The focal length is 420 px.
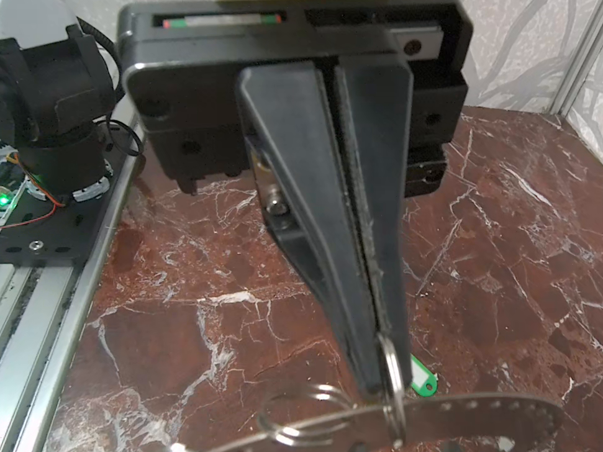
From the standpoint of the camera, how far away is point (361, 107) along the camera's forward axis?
10.8 cm

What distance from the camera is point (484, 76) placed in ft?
2.456

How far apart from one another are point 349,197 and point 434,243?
39.7cm

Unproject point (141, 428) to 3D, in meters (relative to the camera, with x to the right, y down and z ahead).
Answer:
(-0.107, 0.136, 0.337)

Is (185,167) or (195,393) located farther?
(195,393)

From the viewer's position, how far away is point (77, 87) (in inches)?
15.75

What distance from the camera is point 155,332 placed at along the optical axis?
0.390 metres

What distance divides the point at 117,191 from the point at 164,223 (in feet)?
0.219

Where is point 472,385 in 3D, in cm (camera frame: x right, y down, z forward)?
(15.5, 13.6, 35.7)

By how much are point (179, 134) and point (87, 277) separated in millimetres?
328

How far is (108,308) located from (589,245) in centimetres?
54.6

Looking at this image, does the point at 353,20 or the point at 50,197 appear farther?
the point at 50,197

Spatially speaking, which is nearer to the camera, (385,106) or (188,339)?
(385,106)

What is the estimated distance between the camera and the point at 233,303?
0.411 meters

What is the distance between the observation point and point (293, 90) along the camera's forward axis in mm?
109

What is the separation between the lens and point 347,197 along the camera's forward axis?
0.106 meters

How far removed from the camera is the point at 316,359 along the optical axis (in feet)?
1.227
